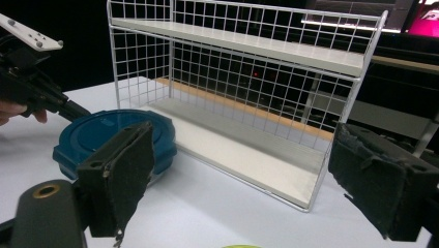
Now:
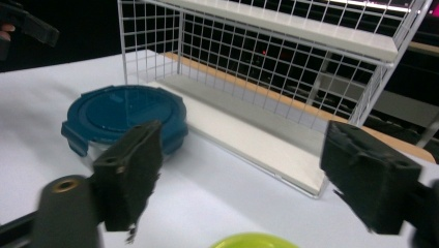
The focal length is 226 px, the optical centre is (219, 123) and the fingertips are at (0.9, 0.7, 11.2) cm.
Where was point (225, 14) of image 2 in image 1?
[211, 41]
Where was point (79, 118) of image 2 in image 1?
[70, 142]
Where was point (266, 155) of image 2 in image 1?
[255, 171]
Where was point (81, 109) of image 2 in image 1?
[72, 133]
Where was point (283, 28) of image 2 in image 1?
[263, 51]
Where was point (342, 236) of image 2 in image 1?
out of view
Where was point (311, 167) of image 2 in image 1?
[300, 182]
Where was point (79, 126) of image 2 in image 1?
[70, 150]
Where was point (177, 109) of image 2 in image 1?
[166, 129]
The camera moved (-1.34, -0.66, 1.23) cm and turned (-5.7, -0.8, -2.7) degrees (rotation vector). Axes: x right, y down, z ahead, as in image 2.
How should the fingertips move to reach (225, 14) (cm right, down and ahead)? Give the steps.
Match in image 1: (211, 41)
Lens distortion: small
Corrected for the turn = (211, 41) rotated by (5.7, 0.8, 2.7) degrees = (218, 14)
Disparity in x = 218 - 225 = -7 px, too small to triangulate
Depth by eye ≈ 27.4 cm
Right of the camera = (x - centre x) · depth / focal length = (225 - 219) · 27.4 / 226 = 0.7 cm
Down from the camera = (y - centre y) · depth / focal length = (14 - 123) · 27.4 / 226 = -13.2 cm
From the fingertips = (right, down, depth) - fingertips = (0.7, -13.2, 27.4) - (0.9, 0.7, 11.2) = (-0.2, -13.9, 16.2) cm
Between the fingers? no
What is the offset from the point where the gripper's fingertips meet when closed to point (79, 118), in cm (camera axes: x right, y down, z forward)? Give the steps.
Match in image 1: (70, 142)
Lens distortion: small
Corrected for the turn = (70, 142) rotated by (5.7, 0.8, 2.7) degrees = (75, 113)
Disparity in y = 113 - 118 = -5 px, too small to triangulate
Depth by eye ≈ 26.6 cm
Right of the camera = (x - centre x) · depth / focal length = (79 - 219) · 26.6 / 226 = -16.5 cm
Down from the camera = (y - centre y) · depth / focal length = (118 - 123) · 26.6 / 226 = -0.6 cm
From the fingertips = (right, down, depth) - fingertips = (-16.5, -0.6, 26.6) - (0.9, 0.7, 11.2) = (-17.4, -1.3, 15.4) cm
Between the fingers? no
